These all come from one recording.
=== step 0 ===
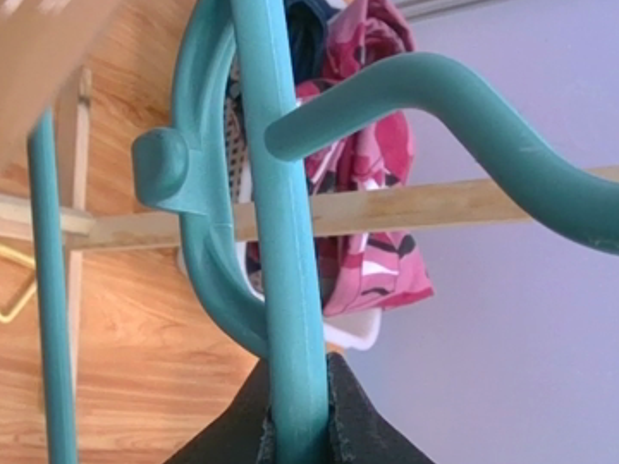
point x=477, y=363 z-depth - 0.919 metres.
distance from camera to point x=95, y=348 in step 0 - 0.606 metres.
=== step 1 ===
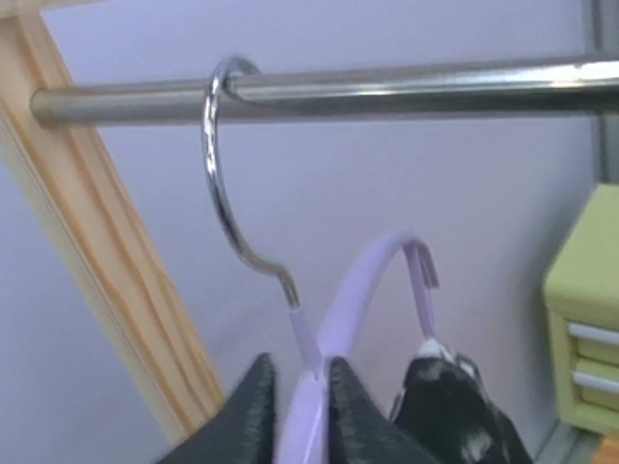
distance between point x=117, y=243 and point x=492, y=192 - 0.468 metres.
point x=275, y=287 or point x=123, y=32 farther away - Point x=275, y=287.
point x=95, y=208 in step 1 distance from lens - 0.193 metres.
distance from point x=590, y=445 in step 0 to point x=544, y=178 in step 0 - 0.824 metres.
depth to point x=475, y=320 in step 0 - 0.936 metres.
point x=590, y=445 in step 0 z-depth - 0.826 metres.
